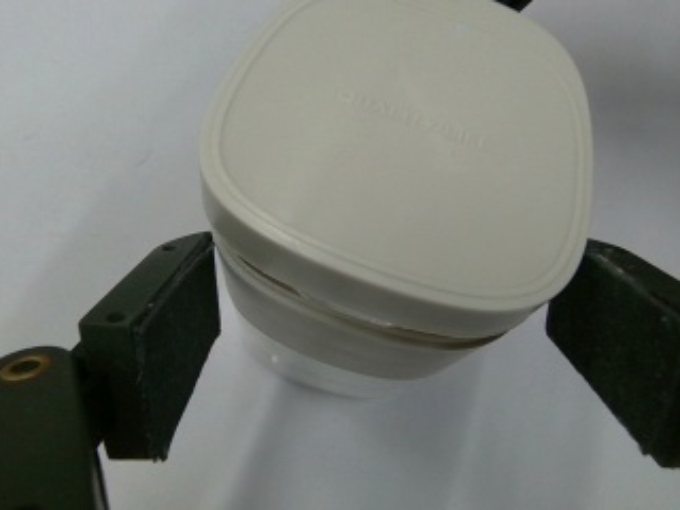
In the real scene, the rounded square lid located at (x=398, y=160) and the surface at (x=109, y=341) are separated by seven centimetres, point to point.
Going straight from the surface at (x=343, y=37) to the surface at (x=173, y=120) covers fourteen centimetres.
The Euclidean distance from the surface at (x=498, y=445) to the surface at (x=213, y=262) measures fourteen centimetres.
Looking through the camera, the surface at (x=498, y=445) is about eighteen centimetres away.
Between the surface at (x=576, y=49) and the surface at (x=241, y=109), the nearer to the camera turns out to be the surface at (x=241, y=109).
